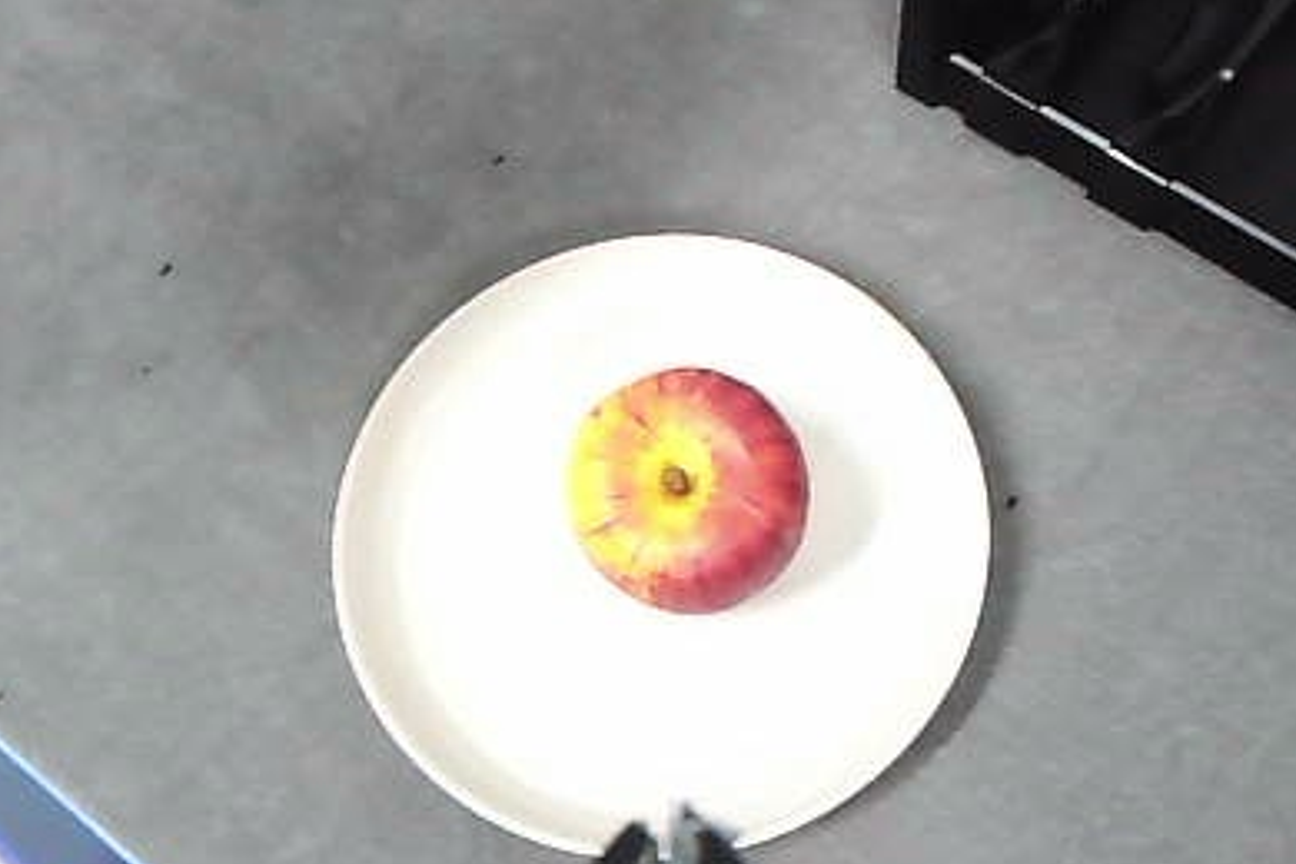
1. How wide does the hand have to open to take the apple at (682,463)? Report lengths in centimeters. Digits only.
6.7
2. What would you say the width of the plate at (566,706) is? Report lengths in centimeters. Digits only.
20.0
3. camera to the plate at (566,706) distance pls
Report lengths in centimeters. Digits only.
45.5
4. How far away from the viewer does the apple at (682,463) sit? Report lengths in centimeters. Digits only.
42.3
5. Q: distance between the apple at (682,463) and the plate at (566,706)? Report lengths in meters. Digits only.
0.086
